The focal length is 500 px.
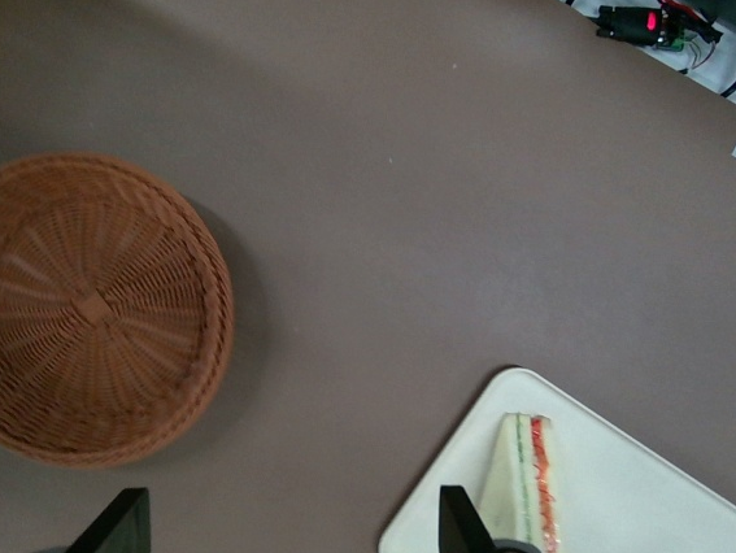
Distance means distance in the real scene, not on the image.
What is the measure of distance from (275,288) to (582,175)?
33.1 cm

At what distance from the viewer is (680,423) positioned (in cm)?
53.0

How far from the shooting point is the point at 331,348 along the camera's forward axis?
20.36 inches

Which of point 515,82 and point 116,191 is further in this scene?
point 515,82

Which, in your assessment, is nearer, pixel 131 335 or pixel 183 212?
pixel 183 212

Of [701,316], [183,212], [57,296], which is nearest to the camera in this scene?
[183,212]

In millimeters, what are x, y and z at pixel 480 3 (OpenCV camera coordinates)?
(111, -269, 502)

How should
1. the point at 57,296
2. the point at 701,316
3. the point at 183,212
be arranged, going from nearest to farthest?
the point at 183,212, the point at 57,296, the point at 701,316

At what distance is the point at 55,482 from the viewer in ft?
1.700

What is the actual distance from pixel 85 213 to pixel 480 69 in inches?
16.30

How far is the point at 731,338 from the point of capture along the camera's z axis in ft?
1.725

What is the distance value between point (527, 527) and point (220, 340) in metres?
0.329

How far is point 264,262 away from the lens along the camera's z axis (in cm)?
51.0

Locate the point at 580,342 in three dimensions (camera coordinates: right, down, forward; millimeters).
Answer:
(222, 69, 523)

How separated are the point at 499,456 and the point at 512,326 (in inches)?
5.35

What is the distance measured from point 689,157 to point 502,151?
0.630ft

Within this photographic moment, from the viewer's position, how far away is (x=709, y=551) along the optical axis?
0.537 metres

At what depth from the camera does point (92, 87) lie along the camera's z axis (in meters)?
0.497

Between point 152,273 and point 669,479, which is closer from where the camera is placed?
point 152,273

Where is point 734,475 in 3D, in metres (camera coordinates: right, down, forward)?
(0.394, 0.214, 0.534)

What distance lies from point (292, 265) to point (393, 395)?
0.170 m

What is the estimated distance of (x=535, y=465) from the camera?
0.493 meters

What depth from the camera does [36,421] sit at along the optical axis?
479 millimetres
